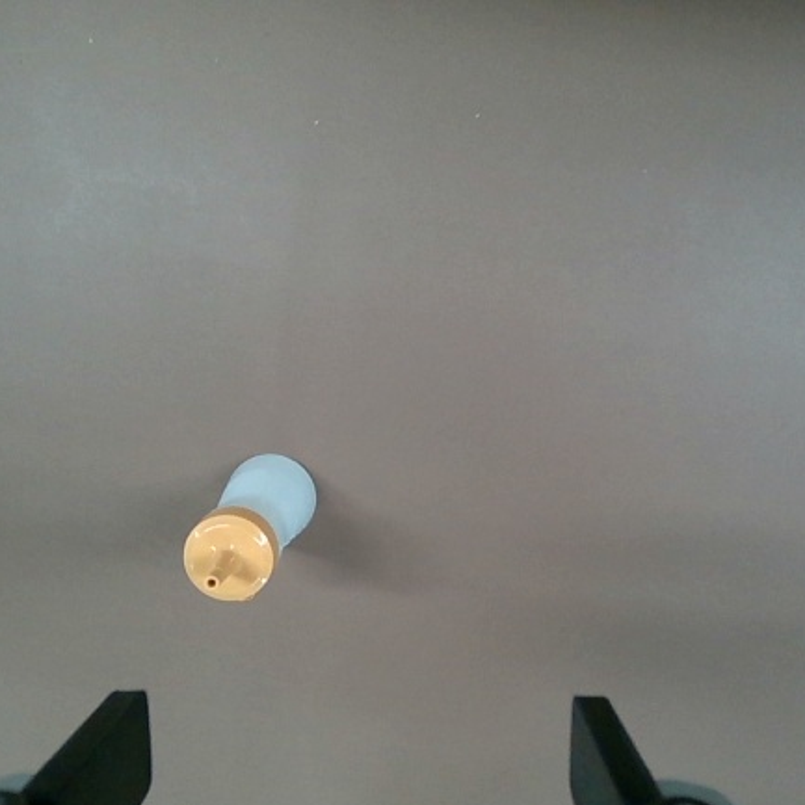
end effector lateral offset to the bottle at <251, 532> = 81 millimetres left
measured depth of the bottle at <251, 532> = 418 millimetres
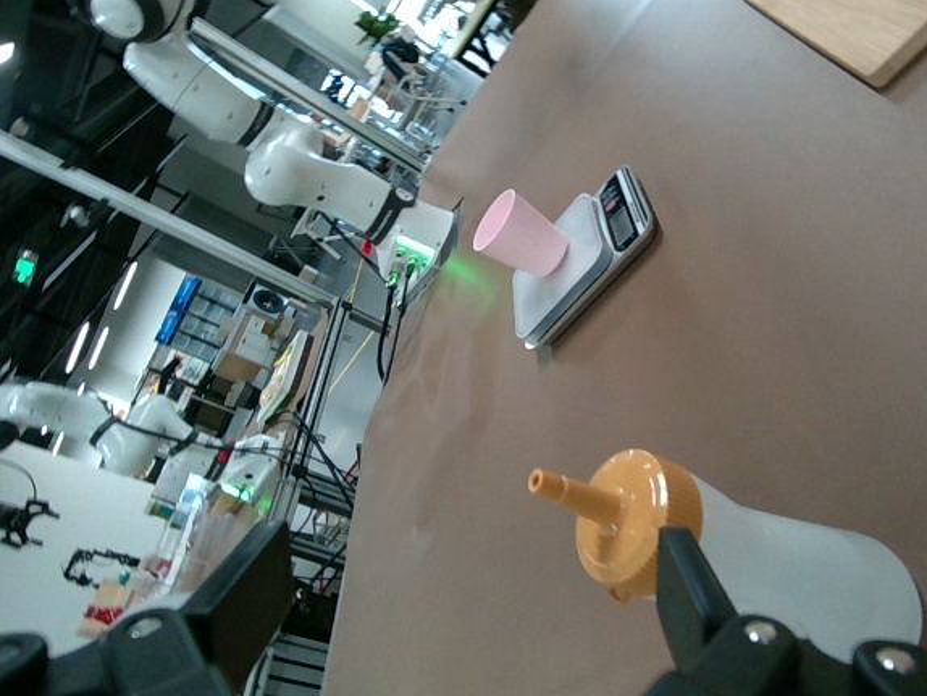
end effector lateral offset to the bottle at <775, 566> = 124 millimetres right
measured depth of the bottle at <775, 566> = 274 millimetres
